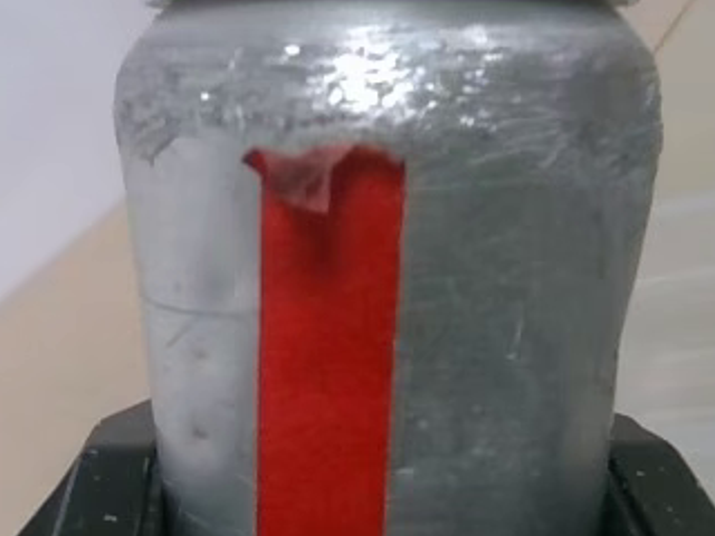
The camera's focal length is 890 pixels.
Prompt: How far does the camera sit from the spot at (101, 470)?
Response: About 0.069 m.

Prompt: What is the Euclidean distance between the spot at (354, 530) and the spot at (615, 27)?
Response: About 0.040 m.

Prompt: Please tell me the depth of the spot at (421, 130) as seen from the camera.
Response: About 0.057 m.

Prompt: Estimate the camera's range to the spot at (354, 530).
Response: About 0.060 m.

